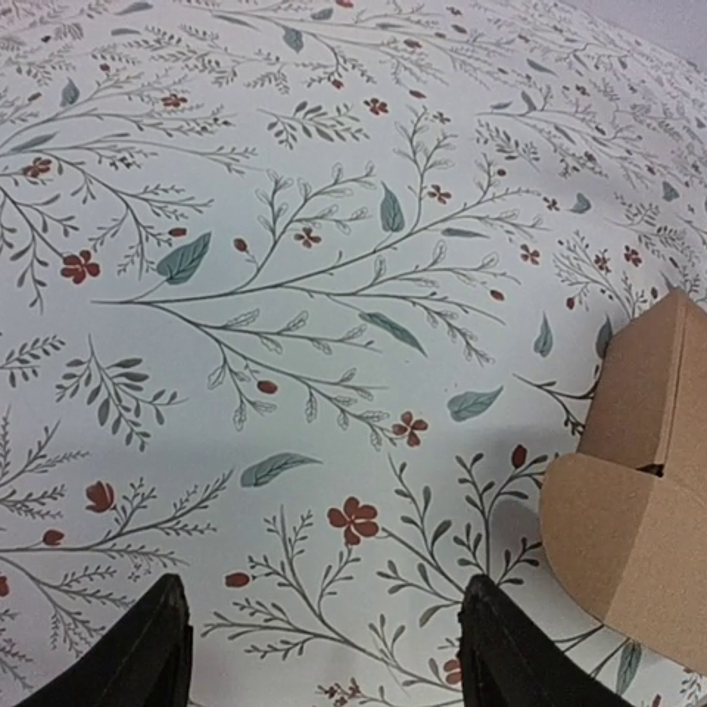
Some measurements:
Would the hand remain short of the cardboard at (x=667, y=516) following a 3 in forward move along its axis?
No

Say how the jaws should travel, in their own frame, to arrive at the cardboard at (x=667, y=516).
Right by 4.9 in; down by 1.2 in; forward by 1.8 in

